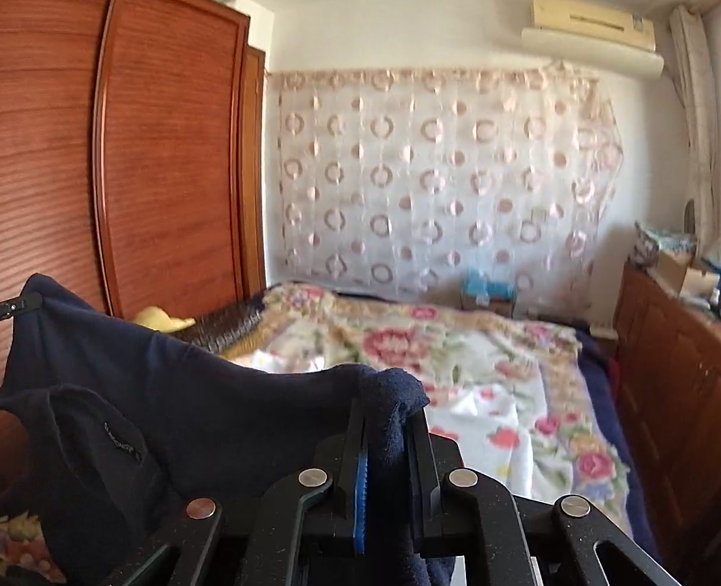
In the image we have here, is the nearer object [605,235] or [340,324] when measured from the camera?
[340,324]

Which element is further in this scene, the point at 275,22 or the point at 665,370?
the point at 275,22

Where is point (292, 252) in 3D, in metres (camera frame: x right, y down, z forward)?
(-0.481, -0.284, 2.547)

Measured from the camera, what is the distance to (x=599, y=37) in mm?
1300

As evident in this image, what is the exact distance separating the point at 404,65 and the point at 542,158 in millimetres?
1001

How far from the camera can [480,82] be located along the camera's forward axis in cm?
178.4

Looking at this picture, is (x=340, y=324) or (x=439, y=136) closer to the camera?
(x=340, y=324)

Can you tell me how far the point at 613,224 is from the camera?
1734mm

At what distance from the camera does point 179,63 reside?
100.8 cm

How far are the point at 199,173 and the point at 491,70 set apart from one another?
1.66 meters

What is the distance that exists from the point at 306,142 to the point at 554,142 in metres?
1.54

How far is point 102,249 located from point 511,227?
2.00 meters

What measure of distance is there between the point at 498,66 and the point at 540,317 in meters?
1.51

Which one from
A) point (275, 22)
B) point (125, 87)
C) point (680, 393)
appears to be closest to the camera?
point (125, 87)

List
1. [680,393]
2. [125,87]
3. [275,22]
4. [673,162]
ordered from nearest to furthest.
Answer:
[125,87] → [680,393] → [673,162] → [275,22]

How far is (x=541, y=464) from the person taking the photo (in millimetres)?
716

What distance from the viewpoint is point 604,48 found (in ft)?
4.25

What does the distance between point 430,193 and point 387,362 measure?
4.142 feet

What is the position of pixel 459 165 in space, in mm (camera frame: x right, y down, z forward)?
(565, -752, 1986)

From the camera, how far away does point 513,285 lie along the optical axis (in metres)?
2.04

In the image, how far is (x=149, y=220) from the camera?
108.1 cm

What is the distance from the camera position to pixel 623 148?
1587mm

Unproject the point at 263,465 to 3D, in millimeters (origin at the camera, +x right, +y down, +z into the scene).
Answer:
(-33, 56, 107)
